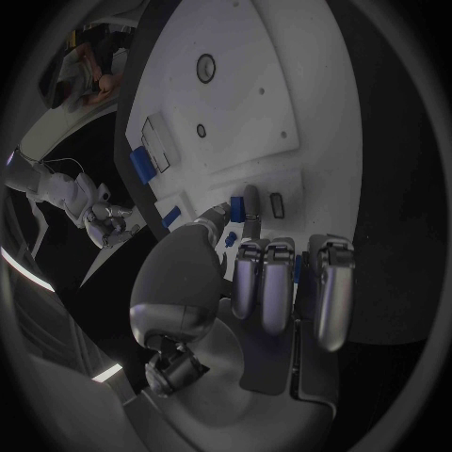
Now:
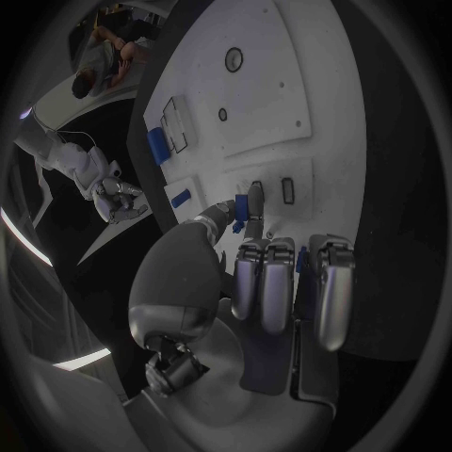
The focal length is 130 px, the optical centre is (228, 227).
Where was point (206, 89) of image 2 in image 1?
[182, 105]
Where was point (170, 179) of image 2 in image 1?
[160, 195]
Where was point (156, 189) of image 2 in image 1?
[147, 207]
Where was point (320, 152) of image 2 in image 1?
[310, 161]
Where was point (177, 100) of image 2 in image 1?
[153, 119]
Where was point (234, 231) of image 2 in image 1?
[227, 245]
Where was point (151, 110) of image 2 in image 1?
[131, 129]
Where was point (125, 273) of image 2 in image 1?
[127, 288]
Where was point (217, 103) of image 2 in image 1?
[194, 118]
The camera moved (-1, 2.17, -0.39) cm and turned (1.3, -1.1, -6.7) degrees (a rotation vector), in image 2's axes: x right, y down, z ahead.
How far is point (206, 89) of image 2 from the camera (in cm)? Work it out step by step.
Same point in image 1: (182, 105)
Lens distortion: too large to triangulate
Estimated depth: about 12.1 cm
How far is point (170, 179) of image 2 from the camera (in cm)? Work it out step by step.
Same point in image 1: (160, 195)
Lens distortion: too large to triangulate
Estimated depth: about 29.5 cm
